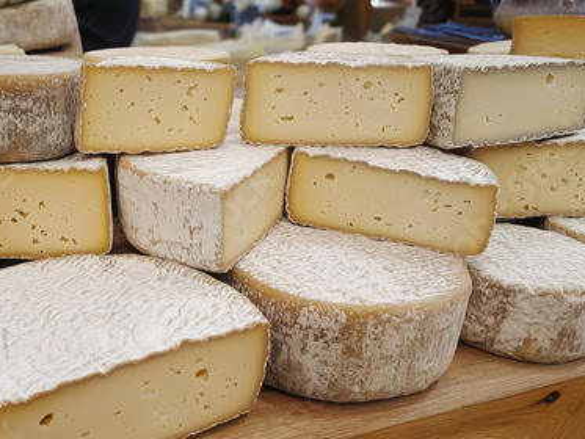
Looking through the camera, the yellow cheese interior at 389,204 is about 91.8 cm away.
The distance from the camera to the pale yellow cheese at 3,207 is 86.9 cm.
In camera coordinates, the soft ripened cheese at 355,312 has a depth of 79.0 cm.
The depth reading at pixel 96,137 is 88.9 cm.
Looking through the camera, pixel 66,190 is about 87.2 cm away.
